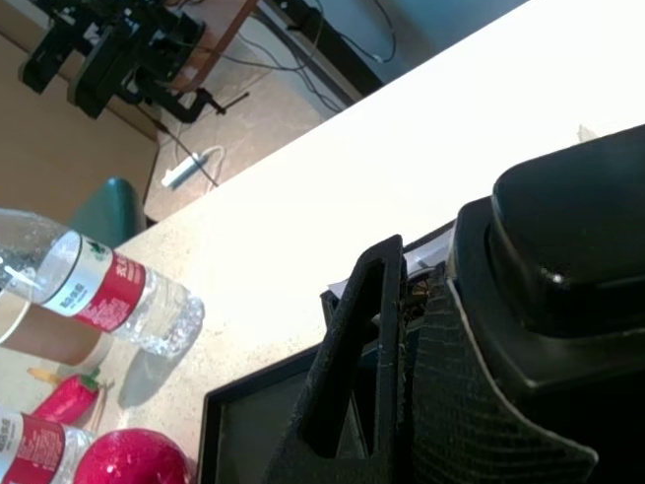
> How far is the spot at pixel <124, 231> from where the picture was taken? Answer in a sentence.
The estimated depth of the spot at pixel <124, 231> from the camera is 143.1 centimeters.
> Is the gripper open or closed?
It's hard to tell from this view, as only part of the black gripper is clearly visible.
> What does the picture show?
A black robot gripper is over a pale tabletop with a black tray, plastic bottles, a cup and some red items, with equipment and cables on the floor beyond.
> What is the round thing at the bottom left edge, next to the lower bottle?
It is a shiny, round, red object that looks like a fruit.
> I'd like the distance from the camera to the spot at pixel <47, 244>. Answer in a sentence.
The distance between the camera and the spot at pixel <47, 244> comes out to 50.4 centimeters.
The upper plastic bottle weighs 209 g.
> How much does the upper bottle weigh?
209 g
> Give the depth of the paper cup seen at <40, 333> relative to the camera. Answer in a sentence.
From the viewpoint of this photo, the paper cup seen at <40, 333> is 62.3 centimeters away.
